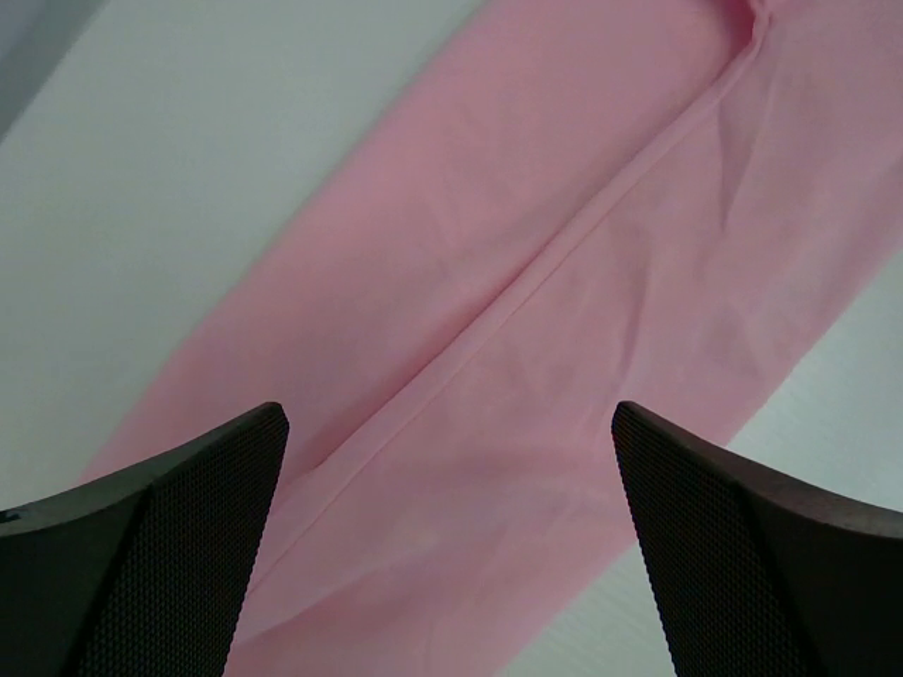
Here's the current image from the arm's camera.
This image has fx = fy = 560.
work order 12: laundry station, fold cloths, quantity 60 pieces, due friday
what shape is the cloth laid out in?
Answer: it's a long, wide strip running diagonally across the view.
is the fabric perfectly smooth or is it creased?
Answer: creased, with a long ridge
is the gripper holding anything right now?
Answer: no, there's nothing gripped between its two black fingers.
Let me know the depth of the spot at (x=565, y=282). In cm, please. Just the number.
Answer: 22.8
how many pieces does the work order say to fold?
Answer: it says to fold 60 pieces.
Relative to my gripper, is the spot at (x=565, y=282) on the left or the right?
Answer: right
